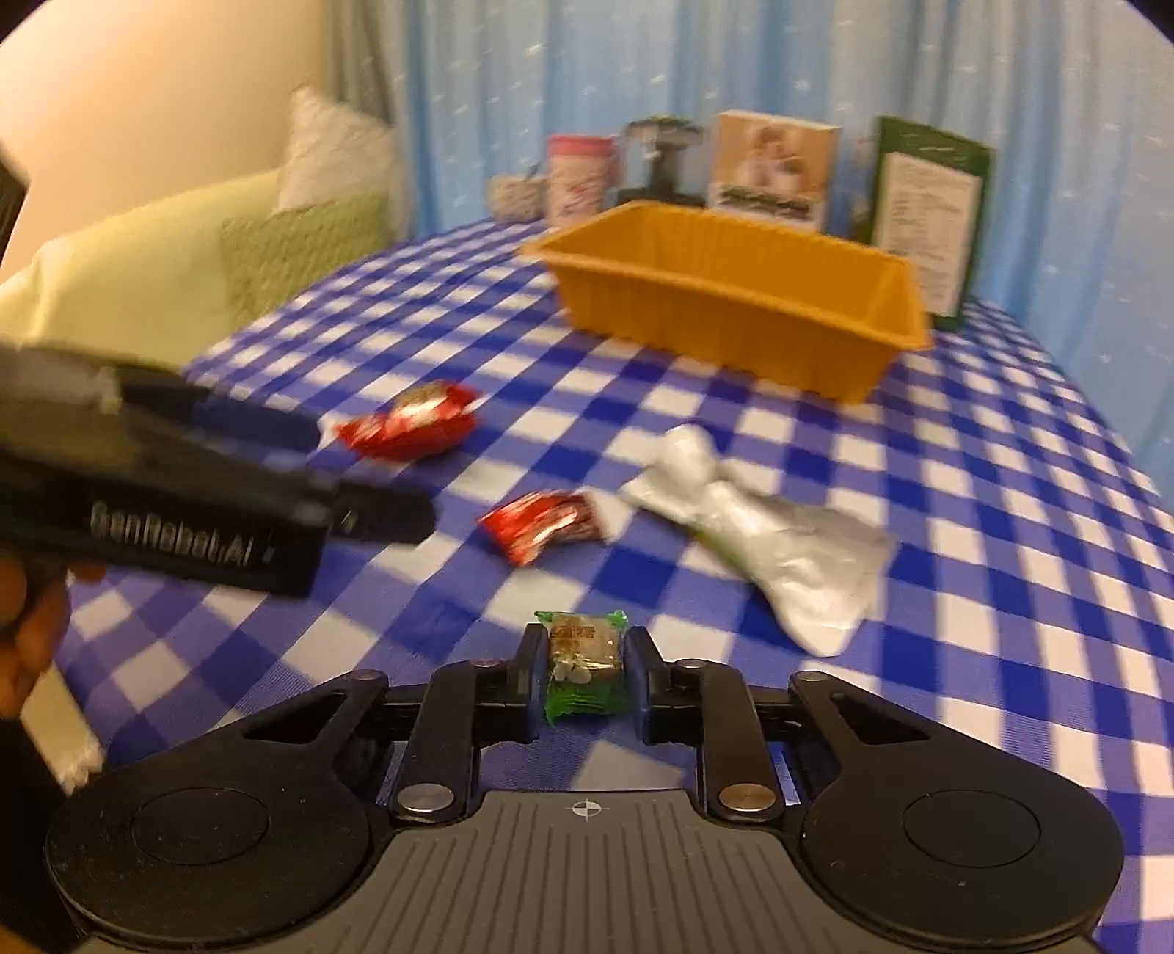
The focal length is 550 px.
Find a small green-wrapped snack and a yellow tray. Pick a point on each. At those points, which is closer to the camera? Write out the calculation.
Small green-wrapped snack: pixel (585, 643), depth ≈ 13.2 cm
Yellow tray: pixel (776, 303), depth ≈ 28.4 cm
Depths: 13.2 < 28.4
Closer to the camera: small green-wrapped snack
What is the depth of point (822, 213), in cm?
49.9
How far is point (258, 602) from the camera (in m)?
0.192
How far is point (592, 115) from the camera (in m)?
0.873
